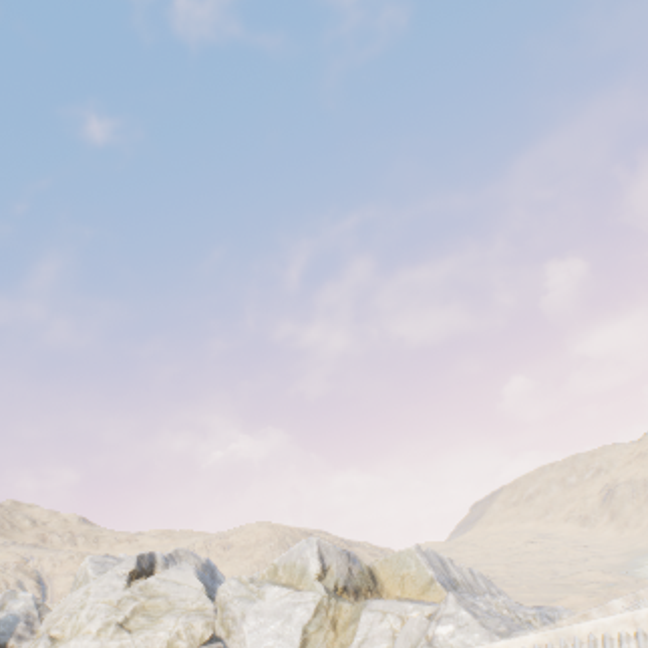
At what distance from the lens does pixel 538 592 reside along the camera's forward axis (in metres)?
76.5

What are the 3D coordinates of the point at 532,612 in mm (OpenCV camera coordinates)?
(10627, 15392, 32571)

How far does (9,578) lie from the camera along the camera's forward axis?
207ft

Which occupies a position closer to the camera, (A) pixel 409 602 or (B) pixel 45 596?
(A) pixel 409 602

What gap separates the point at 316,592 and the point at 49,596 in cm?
4501

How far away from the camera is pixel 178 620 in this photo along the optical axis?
1316 inches

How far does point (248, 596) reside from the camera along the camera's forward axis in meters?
32.6

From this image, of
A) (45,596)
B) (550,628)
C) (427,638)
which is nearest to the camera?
(550,628)

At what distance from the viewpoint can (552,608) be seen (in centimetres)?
3895

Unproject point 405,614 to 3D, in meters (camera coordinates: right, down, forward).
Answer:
(3.83, 14.38, 29.67)

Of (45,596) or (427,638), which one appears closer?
(427,638)

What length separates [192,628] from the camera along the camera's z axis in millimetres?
32949

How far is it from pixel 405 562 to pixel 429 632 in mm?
10648

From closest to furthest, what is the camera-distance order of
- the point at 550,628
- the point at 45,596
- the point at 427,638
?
the point at 550,628 → the point at 427,638 → the point at 45,596

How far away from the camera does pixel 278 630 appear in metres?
29.9

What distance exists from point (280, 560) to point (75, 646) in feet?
40.1

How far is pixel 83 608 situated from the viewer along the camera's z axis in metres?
35.0

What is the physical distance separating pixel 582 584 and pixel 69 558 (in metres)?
62.8

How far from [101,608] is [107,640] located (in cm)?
273

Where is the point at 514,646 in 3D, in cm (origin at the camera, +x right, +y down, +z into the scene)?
(243, 428, 804)

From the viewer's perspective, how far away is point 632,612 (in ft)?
23.7

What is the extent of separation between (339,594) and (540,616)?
1040 centimetres

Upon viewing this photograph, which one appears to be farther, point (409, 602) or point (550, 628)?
point (409, 602)
